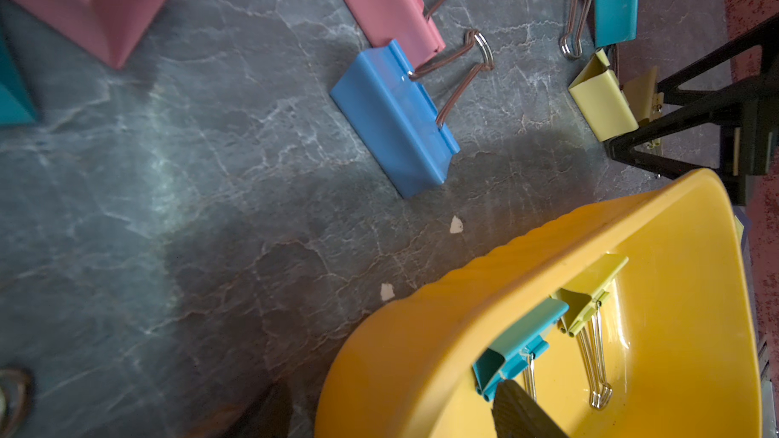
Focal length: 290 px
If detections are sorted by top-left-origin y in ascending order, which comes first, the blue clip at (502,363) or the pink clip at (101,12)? The pink clip.
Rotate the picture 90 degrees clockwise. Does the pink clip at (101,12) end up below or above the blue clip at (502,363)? Above.
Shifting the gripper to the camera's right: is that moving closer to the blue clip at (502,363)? Yes.
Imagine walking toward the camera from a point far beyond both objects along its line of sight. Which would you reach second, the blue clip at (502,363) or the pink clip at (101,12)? The pink clip.
